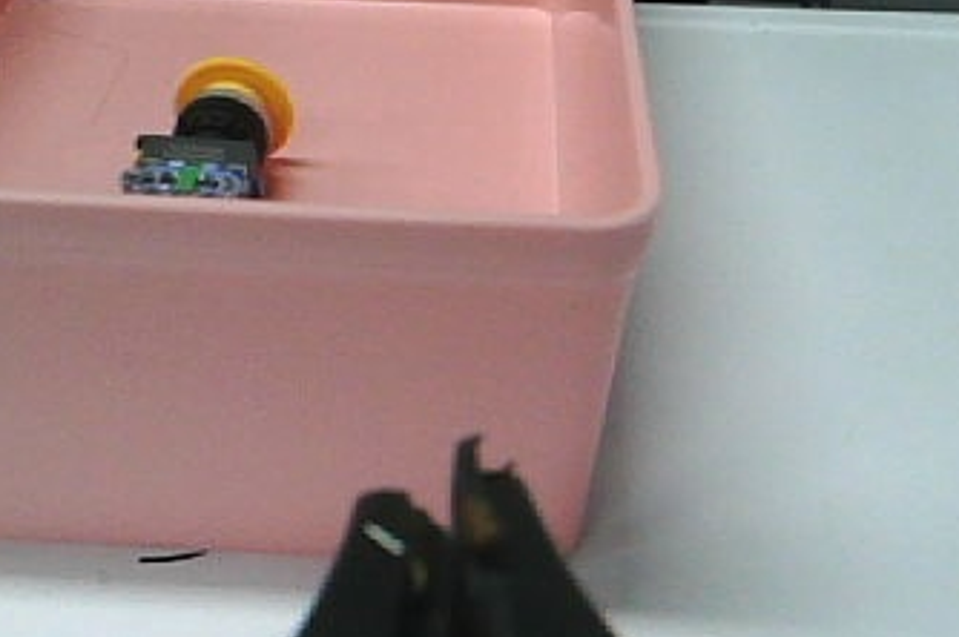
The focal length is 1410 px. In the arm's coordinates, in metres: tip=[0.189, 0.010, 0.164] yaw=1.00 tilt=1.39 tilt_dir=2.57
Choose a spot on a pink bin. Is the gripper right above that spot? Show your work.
Pink bin: pixel (87, 328)
Where the gripper would land: below the picture
Error right in the picture ≈ -0.071 m
Error up in the picture ≈ 0.146 m
Picture right, in the arm's axes = (cos(yaw), sin(yaw)) = (cos(1.00), sin(1.00)) = (0.540, 0.841)
Picture up, in the arm's axes = (-sin(yaw), cos(yaw)) = (-0.841, 0.540)
Move = error right · picture right + error up · picture up = -0.071 · (0.540, 0.841) + 0.146 · (-0.841, 0.540) = (-0.161, 0.019) m
New position = tip + move = (0.189, 0.010) + (-0.161, 0.019) = (0.028, 0.029) m
Length of the move = √((-0.161)² + 0.019²) = 0.162 m
Lined up (within 0.02 m)? 0.162 ≥ 0.02, so no
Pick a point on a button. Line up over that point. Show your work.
Button: pixel (211, 136)
Where the gripper would land: below the picture
Error right in the picture ≈ -0.070 m
Error up in the picture ≈ 0.294 m
Picture right, in the arm's axes = (cos(yaw), sin(yaw)) = (cos(1.00), sin(1.00)) = (0.540, 0.841)
Picture up, in the arm's axes = (-sin(yaw), cos(yaw)) = (-0.841, 0.540)
Move = error right · picture right + error up · picture up = -0.070 · (0.540, 0.841) + 0.294 · (-0.841, 0.540) = (-0.285, 0.100) m
New position = tip + move = (0.189, 0.010) + (-0.285, 0.100) = (-0.096, 0.110) m
Length of the move = √((-0.285)² + 0.100²) = 0.302 m
Lined up before the move (within 0.02 m)? 0.302 ≥ 0.02, so no
